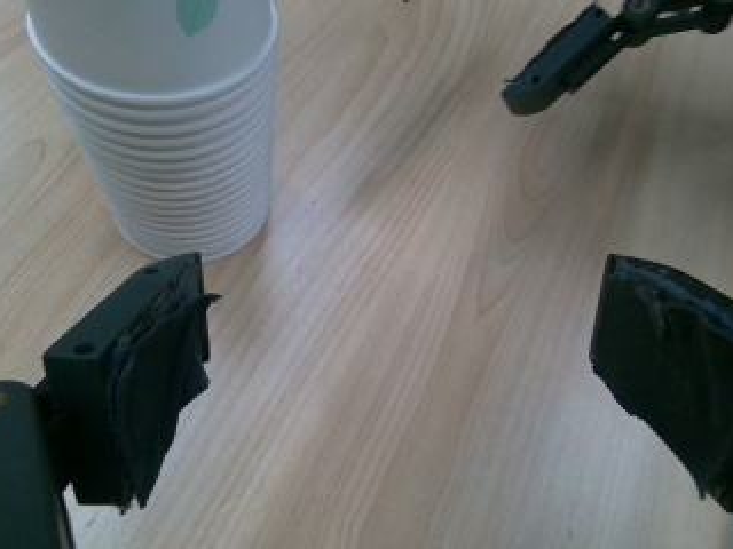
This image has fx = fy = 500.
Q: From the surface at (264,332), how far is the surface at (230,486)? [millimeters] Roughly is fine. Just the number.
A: 61
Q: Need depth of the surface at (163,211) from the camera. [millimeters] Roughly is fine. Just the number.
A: 184
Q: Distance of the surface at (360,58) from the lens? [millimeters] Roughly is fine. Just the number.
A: 295
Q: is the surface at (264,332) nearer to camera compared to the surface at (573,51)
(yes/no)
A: no
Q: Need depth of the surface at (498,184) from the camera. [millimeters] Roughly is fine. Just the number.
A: 270
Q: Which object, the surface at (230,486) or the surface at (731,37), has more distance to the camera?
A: surface at (731,37)
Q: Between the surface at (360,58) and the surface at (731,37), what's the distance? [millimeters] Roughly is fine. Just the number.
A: 290
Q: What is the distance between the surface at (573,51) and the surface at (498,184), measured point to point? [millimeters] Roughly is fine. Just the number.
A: 105
